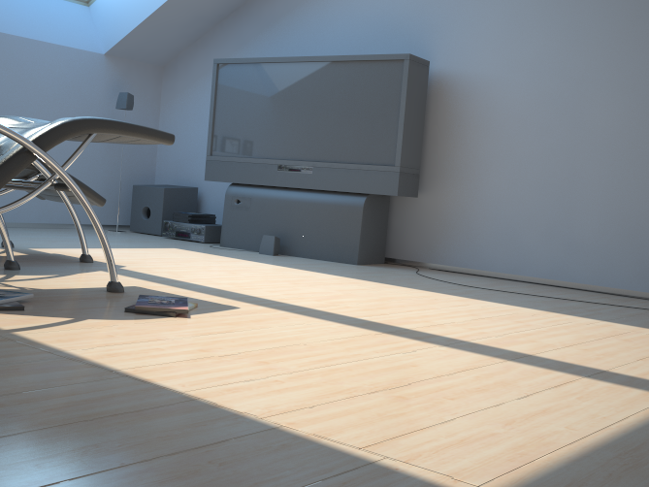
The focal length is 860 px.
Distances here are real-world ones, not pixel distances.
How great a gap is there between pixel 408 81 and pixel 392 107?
0.20m

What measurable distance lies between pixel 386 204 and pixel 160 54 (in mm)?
2718

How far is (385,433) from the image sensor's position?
1794 millimetres

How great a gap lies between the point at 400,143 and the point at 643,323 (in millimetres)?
2241

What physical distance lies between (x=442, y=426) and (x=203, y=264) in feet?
10.9

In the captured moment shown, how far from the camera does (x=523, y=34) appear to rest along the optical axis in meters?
5.72

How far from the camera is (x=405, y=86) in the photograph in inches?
227

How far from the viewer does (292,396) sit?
2031 mm

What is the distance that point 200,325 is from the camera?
290 cm

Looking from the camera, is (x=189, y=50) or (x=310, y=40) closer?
(x=310, y=40)

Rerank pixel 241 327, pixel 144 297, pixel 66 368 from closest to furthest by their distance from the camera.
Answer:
1. pixel 66 368
2. pixel 241 327
3. pixel 144 297

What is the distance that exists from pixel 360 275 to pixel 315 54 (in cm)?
227

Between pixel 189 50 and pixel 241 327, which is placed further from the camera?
pixel 189 50

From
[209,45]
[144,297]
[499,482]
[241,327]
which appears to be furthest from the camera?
[209,45]

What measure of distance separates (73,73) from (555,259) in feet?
13.5

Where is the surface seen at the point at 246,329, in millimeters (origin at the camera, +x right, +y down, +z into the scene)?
(-264, 291, 2912)

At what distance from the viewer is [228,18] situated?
7296mm

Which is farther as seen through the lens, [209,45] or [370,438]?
[209,45]

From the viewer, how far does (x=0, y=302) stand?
2.87 meters

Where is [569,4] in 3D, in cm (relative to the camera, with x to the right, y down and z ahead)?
(155, -151, 553)

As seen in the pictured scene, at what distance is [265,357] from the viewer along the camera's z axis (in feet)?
8.07

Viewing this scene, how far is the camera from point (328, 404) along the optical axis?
1.99 meters

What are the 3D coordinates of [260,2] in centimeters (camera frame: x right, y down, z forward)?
(-53, -200, 708)
